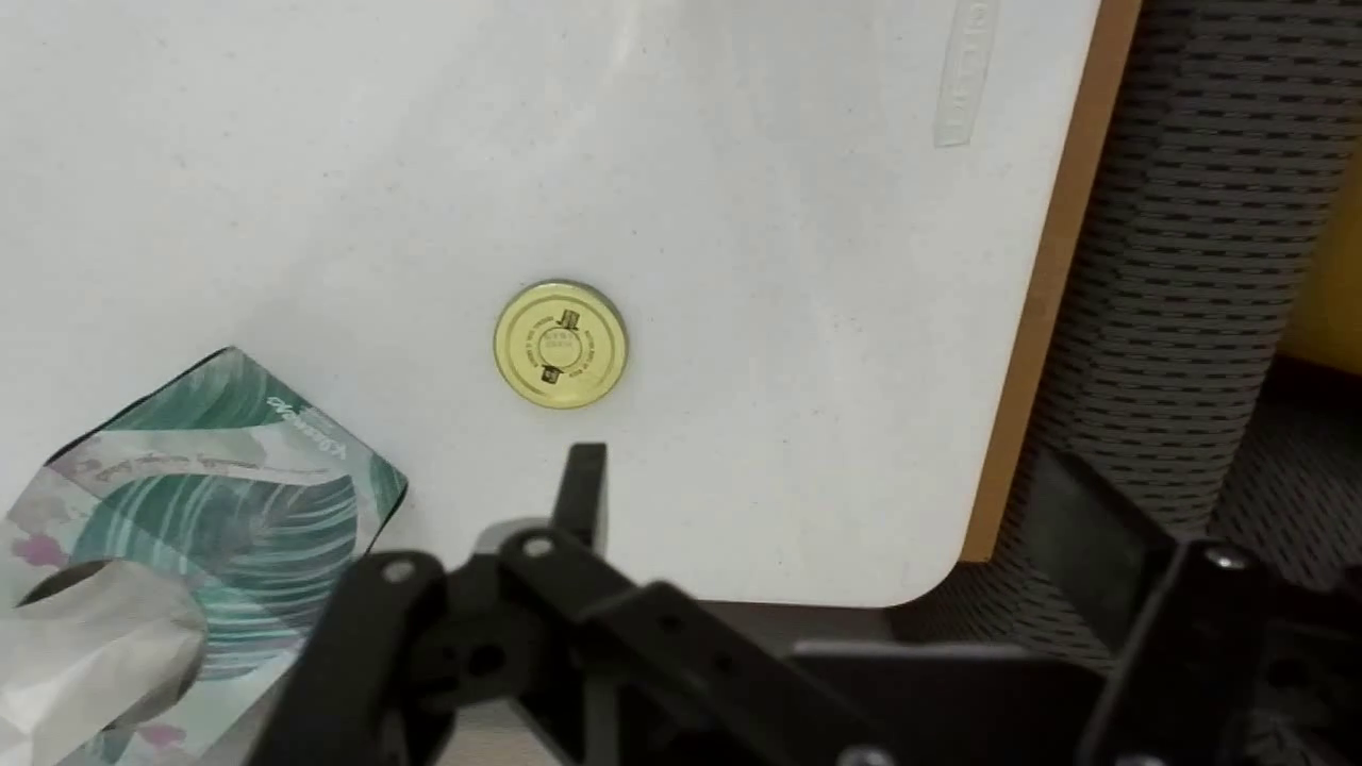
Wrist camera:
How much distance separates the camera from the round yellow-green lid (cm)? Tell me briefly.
I'd estimate 39 cm.
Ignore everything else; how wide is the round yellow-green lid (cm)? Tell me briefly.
7 cm wide.
